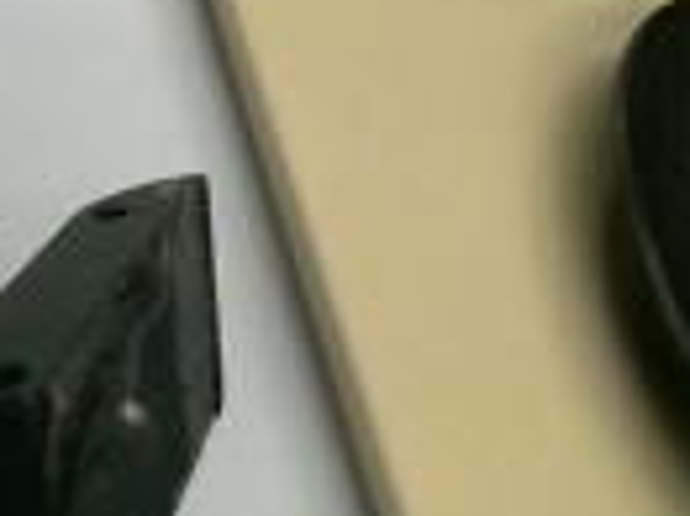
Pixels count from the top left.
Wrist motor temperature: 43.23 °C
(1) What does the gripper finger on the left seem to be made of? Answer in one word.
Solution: Plastic
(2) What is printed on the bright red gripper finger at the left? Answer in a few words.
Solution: It's black, not red, with no visible print.
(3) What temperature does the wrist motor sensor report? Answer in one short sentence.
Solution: The wrist motor sensor reports 43.23 °C.
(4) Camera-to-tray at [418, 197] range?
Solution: 10.1 in from the camera.
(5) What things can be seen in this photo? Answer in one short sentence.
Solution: There is a dark gripper finger, a flat beige board or tray, and part of a black curved object on a pale surface.
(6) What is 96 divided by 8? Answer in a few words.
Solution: It is 12.
